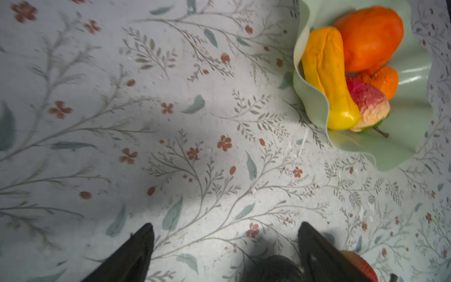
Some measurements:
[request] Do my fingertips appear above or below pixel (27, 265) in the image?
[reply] above
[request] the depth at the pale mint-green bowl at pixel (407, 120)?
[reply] 21.7 cm
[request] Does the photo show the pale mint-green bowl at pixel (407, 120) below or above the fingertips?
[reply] above
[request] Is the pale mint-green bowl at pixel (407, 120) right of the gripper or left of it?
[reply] right
